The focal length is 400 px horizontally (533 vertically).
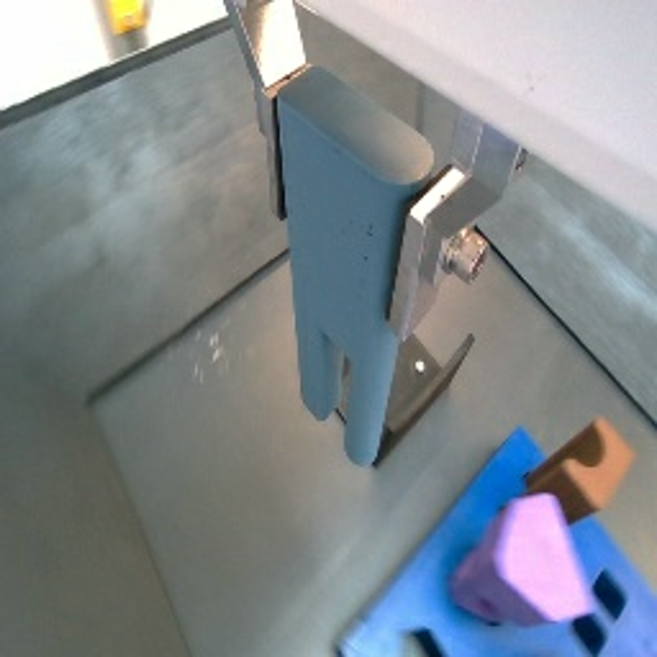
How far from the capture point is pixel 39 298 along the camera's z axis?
15.10 inches

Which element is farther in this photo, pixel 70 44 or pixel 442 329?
pixel 70 44

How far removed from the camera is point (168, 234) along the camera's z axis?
0.437 metres

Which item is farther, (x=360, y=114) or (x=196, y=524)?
(x=196, y=524)

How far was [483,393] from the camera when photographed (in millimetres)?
458

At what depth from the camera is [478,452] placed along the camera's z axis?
429 mm

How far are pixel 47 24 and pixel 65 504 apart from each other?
53.3cm

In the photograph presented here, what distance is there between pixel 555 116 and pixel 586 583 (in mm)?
375

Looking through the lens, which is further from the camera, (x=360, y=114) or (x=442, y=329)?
(x=442, y=329)

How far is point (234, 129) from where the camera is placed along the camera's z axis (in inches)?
18.41

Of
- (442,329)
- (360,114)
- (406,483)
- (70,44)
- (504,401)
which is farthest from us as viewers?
(70,44)

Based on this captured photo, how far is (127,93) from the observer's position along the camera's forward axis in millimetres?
412

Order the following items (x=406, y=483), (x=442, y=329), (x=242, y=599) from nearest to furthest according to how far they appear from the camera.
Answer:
(x=242, y=599), (x=406, y=483), (x=442, y=329)

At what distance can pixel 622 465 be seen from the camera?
0.271 m

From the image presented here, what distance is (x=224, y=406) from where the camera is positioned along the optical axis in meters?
0.428

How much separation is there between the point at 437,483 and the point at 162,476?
0.903 ft

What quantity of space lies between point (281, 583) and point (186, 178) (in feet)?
1.081

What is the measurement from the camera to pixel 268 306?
485mm

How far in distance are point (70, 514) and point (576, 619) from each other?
1.410 ft

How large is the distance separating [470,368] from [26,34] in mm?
687

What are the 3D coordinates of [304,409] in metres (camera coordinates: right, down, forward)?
(-0.018, 0.063, 0.434)

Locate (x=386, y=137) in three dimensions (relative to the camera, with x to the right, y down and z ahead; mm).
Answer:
(20, -44, 122)

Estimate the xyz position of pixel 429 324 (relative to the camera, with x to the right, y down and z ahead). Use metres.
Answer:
(0.133, -0.006, 0.492)
